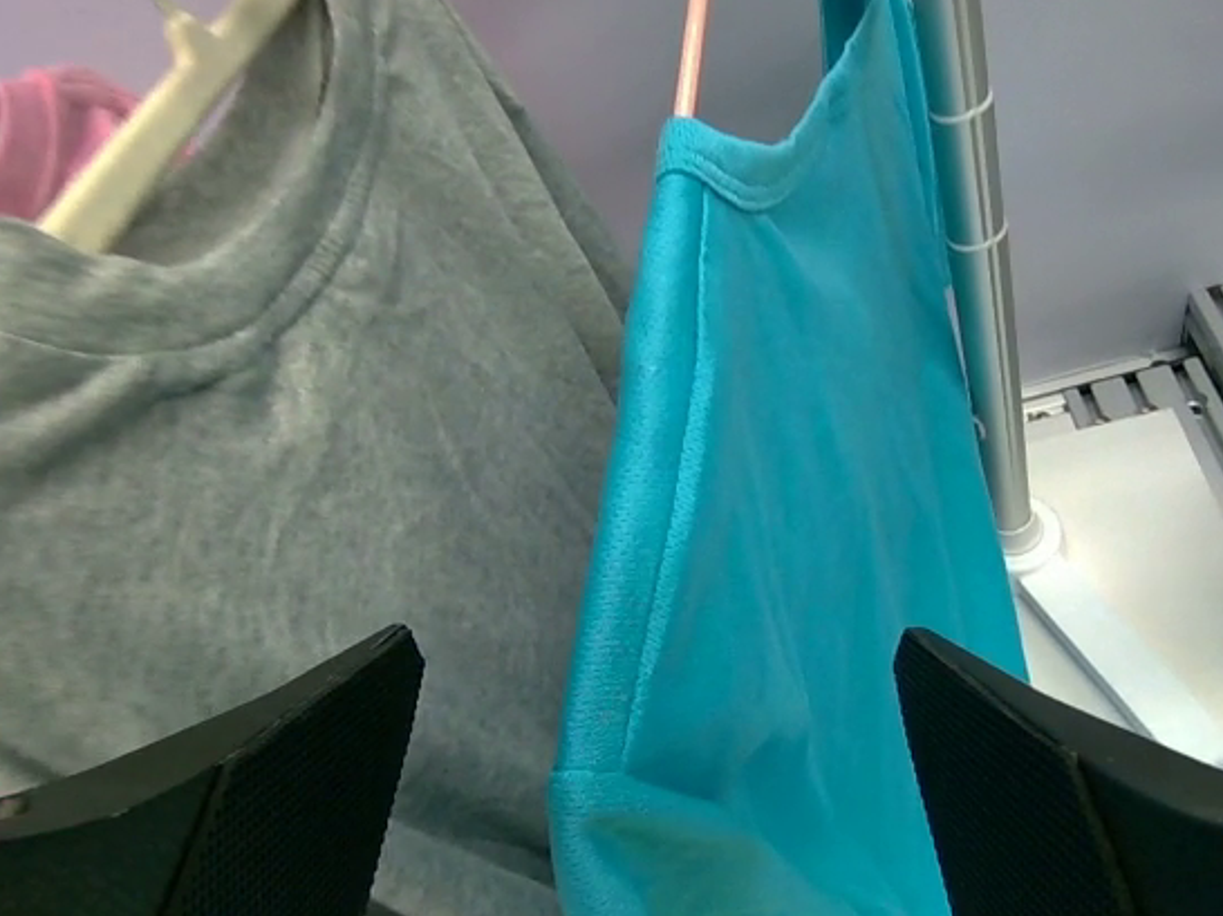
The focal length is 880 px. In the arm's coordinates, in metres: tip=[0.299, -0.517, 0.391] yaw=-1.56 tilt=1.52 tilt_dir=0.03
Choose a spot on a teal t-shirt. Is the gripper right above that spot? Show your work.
Teal t-shirt: at (776, 556)
Where the gripper would land: (657, 652)
Gap right in the image ≈ 0.012 m
Gap up in the image ≈ 0.046 m
Image right, in the arm's axes = (cos(yaw), sin(yaw)) = (cos(-1.56), sin(-1.56)) = (0.011, -1.000)
Image up, in the arm's axes = (-sin(yaw), cos(yaw)) = (1.000, 0.011)
Move = gap right × image right + gap up × image up = 0.012 × (0.011, -1.000) + 0.046 × (1.000, 0.011) = (0.046, -0.011) m
New position = tip + move = (0.299, -0.517) + (0.046, -0.011) = (0.345, -0.528) m
Distance to move = √(0.046² + (-0.011)²) = 0.047 m
Lined up (within 0.02 m)? 0.047 ≥ 0.02, so no
